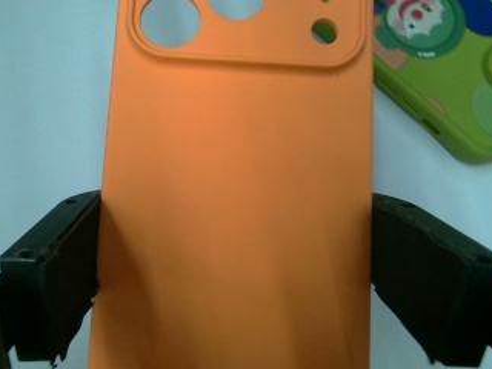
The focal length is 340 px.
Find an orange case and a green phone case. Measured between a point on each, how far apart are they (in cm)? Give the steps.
Orange case: at (234, 249), depth ≈ 7.9 cm
Green phone case: at (449, 42), depth ≈ 16.4 cm
Difference in the image plane ≈ 14.4 cm
Depth difference = 16.4 − 7.9 = 8.5 cm
Straight-line distance = √(difference in the image plane² + depth difference²) = √(14.4² + 8.5²) = 16.7 cm
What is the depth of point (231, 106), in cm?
8.3
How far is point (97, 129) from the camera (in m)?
0.171
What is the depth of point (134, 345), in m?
0.076
